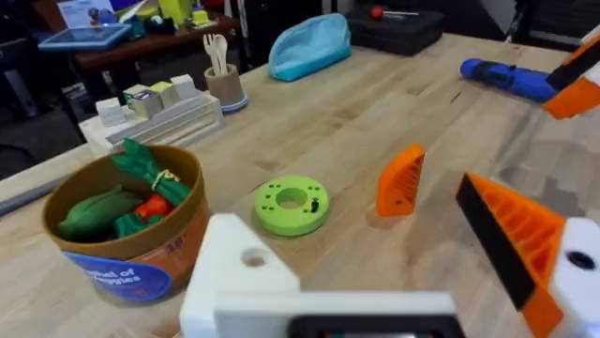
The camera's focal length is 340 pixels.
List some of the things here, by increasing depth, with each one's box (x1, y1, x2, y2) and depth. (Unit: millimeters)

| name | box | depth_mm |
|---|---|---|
| brown cup | [42, 146, 209, 293] | 294 |
| green toy vegetable | [58, 185, 142, 240] | 311 |
| green toy vegetable | [113, 212, 147, 238] | 314 |
| green toy vegetable | [112, 139, 190, 207] | 337 |
| red toy tomato | [134, 193, 172, 221] | 338 |
| orange plastic wedge | [377, 144, 425, 217] | 365 |
| green round disc | [254, 177, 329, 237] | 417 |
| white block | [171, 74, 196, 100] | 550 |
| blue cylindrical object | [460, 58, 558, 102] | 569 |
| brown cup | [204, 64, 245, 106] | 601 |
| light blue pouch | [268, 13, 352, 82] | 728 |
| red screwdriver | [371, 7, 419, 20] | 824 |

